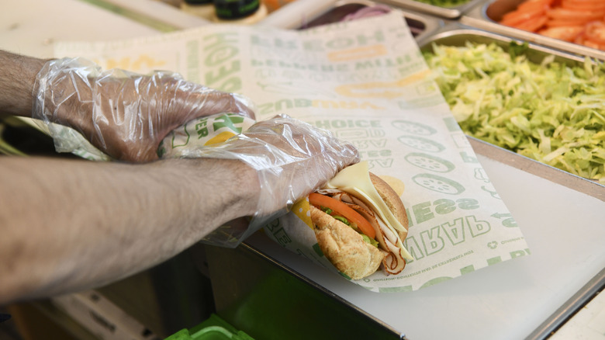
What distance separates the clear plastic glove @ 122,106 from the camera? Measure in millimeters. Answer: 728 mm
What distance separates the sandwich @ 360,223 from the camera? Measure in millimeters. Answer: 638 mm
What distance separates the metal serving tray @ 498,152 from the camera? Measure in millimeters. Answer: 770 mm
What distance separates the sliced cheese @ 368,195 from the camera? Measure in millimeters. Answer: 644 mm
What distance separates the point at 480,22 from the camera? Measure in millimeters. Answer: 1017 mm
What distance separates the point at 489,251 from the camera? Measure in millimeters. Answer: 647 mm
